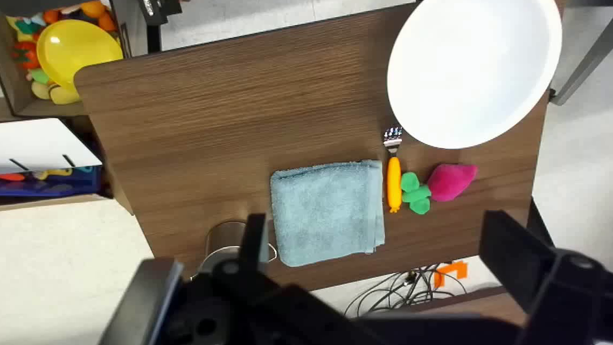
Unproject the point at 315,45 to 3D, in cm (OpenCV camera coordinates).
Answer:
(1.1, -15.9, 49.8)

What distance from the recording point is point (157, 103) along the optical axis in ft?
1.66

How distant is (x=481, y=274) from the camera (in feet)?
5.58

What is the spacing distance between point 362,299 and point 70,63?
137.8cm

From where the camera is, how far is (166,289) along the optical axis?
0.329 feet

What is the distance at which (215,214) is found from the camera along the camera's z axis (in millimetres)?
601

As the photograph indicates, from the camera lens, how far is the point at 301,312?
0.290 feet

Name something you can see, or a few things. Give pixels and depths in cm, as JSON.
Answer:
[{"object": "fork", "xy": [394, 182], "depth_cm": 59.9}, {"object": "magenta plush toy", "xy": [452, 181], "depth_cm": 57.6}, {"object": "folded pale blue towel", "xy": [326, 212], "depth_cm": 60.6}]

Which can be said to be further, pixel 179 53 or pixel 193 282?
pixel 179 53

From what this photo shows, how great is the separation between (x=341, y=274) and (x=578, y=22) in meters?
1.20

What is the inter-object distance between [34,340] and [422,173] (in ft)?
5.76

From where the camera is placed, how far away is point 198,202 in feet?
1.93

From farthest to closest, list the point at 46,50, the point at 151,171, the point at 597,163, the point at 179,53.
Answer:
the point at 597,163, the point at 46,50, the point at 151,171, the point at 179,53

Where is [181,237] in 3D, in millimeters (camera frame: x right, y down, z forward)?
(-195, 101, 615)

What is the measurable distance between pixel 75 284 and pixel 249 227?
1.63 m

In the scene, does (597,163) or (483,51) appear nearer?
(483,51)

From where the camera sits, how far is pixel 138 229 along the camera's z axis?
138.5cm

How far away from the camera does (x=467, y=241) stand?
2.281ft
